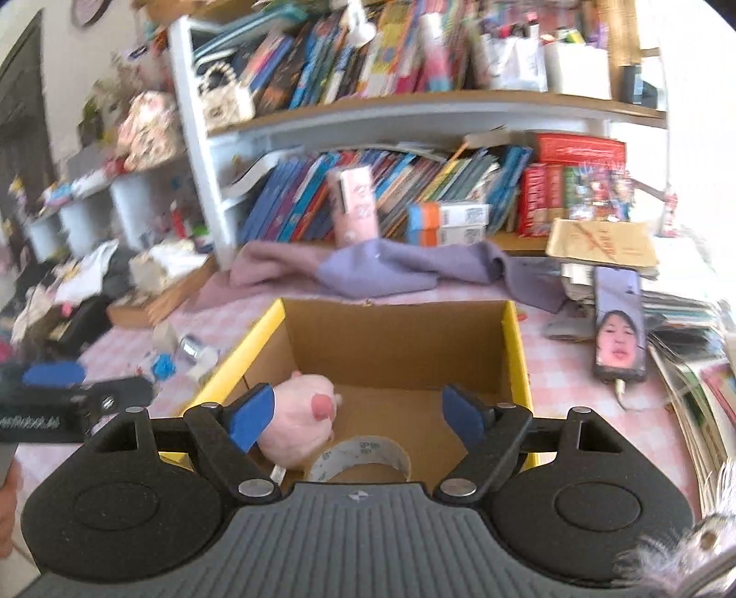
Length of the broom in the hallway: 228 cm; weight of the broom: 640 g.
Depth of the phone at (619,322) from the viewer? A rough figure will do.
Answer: ~34 centimeters
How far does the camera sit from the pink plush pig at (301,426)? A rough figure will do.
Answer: ~28 centimeters
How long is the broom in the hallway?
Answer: The broom in the hallway is 228 cm long.
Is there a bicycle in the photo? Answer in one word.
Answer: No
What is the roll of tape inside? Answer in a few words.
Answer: An open cardboard box
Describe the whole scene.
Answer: A black gripper with blue pads reaches towards an open cardboard box holding a pink plush toy and a roll of tape, on a table with a pink checked cloth. Behind it are shelves packed with books, with purple and mauve fabric lying in front of them. A phone showing a person's face stands on the right near stacks of papers.
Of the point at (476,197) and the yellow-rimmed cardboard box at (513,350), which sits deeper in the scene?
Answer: the point at (476,197)
